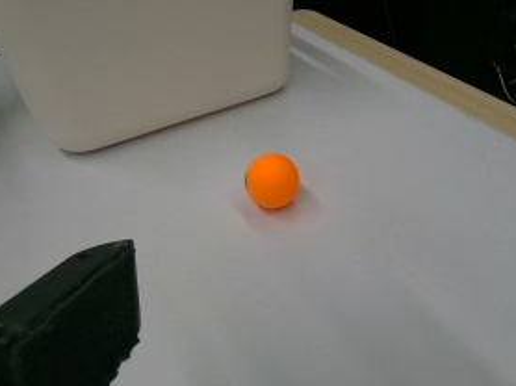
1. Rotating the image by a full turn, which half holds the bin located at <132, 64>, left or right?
left
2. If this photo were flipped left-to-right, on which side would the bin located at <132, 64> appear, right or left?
right
